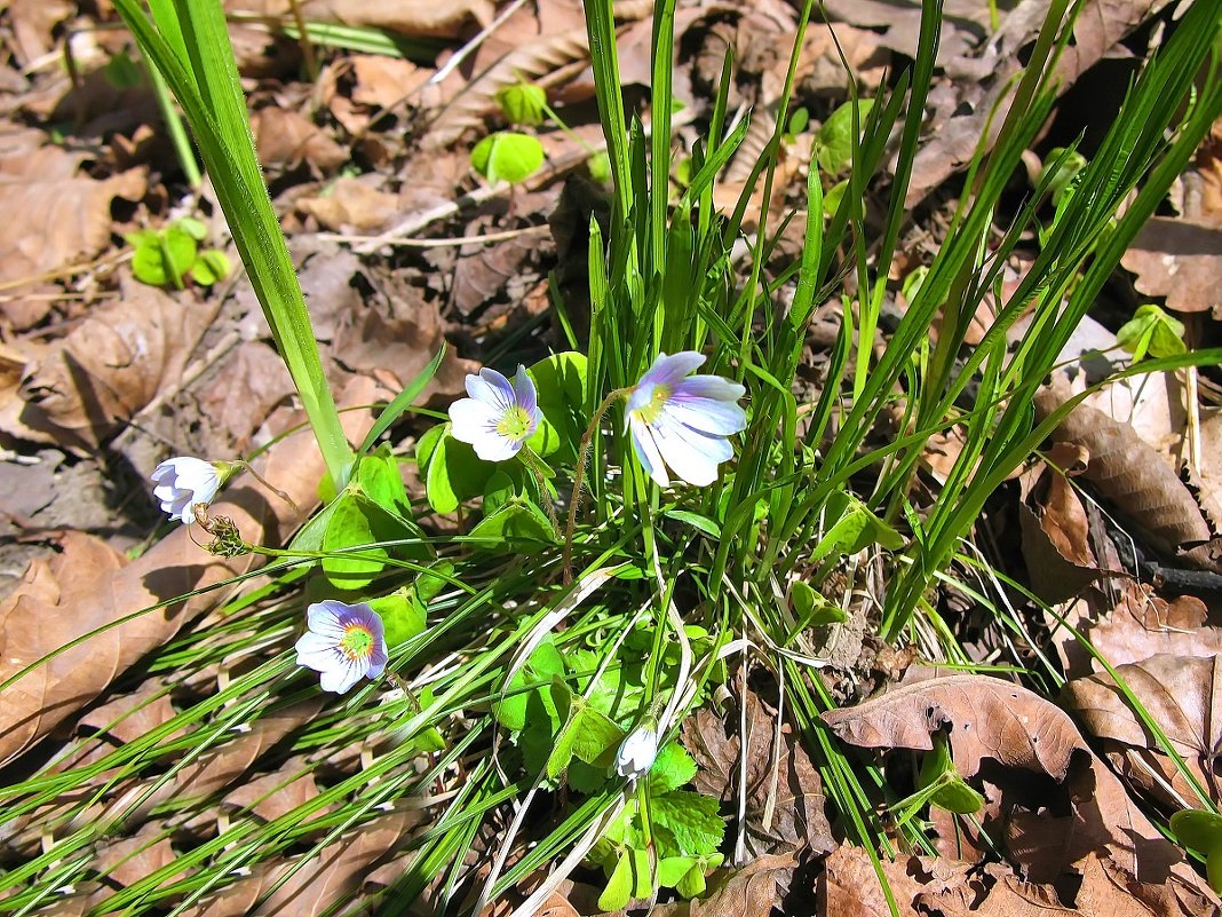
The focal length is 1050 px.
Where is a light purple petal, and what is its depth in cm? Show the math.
Position in the image: (706, 414)
Endpoints: (664, 408), (746, 424)
Span in the image = sqrt((746 - 664)^2 + (424 - 408)^2) = 84 px
Actual span ≈ 1.4 cm
Distance from the camera = focal length * actual span / span in the image = 1050 * 1.4 / 84 = 17.5 cm
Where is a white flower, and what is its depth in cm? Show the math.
Position in the image: (683, 419)
Endpoints: (681, 354), (687, 482)
Span in the image = sqrt((687 - 681)^2 + (482 - 354)^2) = 128 px
Actual span ≈ 2.1 cm
Distance from the camera = focal length * actual span / span in the image = 1050 * 2.1 / 128 = 17.2 cm
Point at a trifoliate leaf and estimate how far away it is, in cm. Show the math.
Position in the image: (515, 528)
Endpoints: (467, 536), (552, 524)
Span in the image = sqrt((552 - 467)^2 + (536 - 524)^2) = 86 px
Actual span ≈ 1.7 cm
Distance from the camera = focal length * actual span / span in the image = 1050 * 1.7 / 86 = 20.8 cm
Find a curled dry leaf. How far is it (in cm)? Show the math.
Position in the image: (1024, 749)
Endpoints: (888, 694), (1192, 874)
Span in the image = sqrt((1192 - 888)^2 + (874 - 694)^2) = 353 px
Actual span ≈ 6.9 cm
Distance from the camera = focal length * actual span / span in the image = 1050 * 6.9 / 353 = 20.5 cm
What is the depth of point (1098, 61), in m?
0.292
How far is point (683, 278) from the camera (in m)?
0.182
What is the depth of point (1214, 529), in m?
0.233
